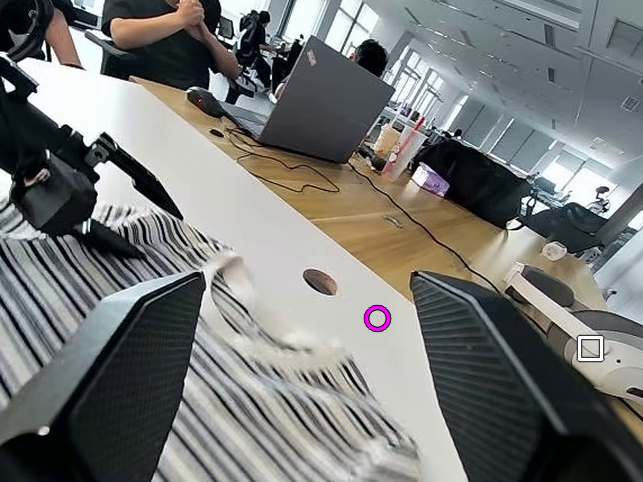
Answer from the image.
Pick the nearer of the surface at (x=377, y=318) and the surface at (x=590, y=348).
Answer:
The surface at (x=377, y=318).
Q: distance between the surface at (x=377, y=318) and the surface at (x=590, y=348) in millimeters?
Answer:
About 342 millimeters.
